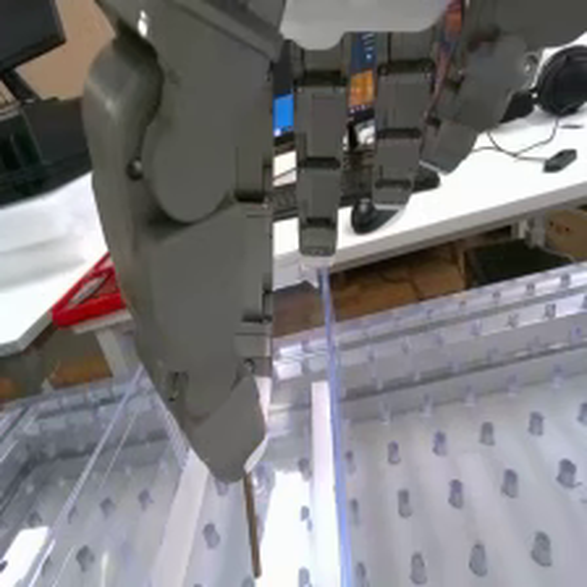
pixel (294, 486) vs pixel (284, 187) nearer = Pixel (294, 486).
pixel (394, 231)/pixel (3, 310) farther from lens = Pixel (3, 310).
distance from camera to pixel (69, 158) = 36.9 inches.
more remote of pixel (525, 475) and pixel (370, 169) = Pixel (370, 169).
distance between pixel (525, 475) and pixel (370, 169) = 27.3 inches.
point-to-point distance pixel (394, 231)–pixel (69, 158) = 33.9 inches.
